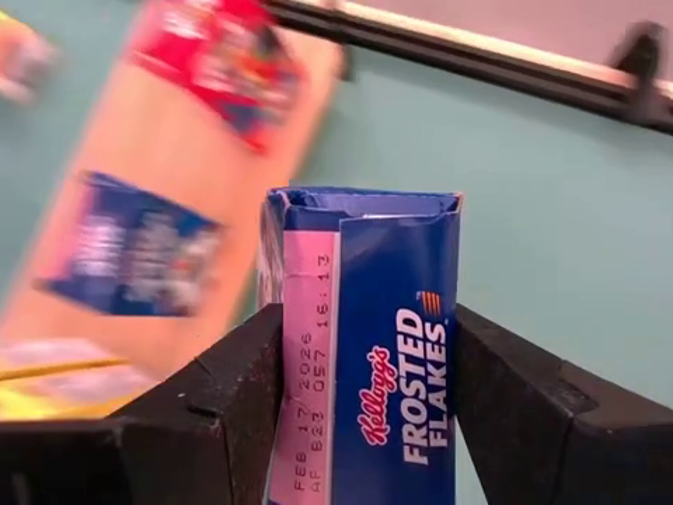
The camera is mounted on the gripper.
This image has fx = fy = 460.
Q1. Say the depth of the spot at pixel [366, 443]. [mm]
A1. 89 mm.

Q2. Which is closer to where the photo was taken from, the spot at pixel [358, 445] or the spot at pixel [654, 150]?
A2. The spot at pixel [358, 445].

Q3. From this vantage point, how far off is the spot at pixel [450, 66] in mm?
A3. 388 mm.

Q4. Estimate depth: the spot at pixel [644, 340]. [mm]
A4. 330 mm.

Q5. Between the spot at pixel [366, 443] and the spot at pixel [332, 54], what's the distance in mm?
A5. 346 mm.

Q6. Would you say the spot at pixel [338, 111] sits under 210 mm away from the camera? Answer yes or no.
A6. No.

Q7. If you measured straight from the spot at pixel [338, 111] to the spot at pixel [654, 150] with a ruler, what would you get in mm?
A7. 253 mm.

Q8. What's the distance from my viewpoint to the spot at pixel [332, 54] in mm?
A8. 372 mm.

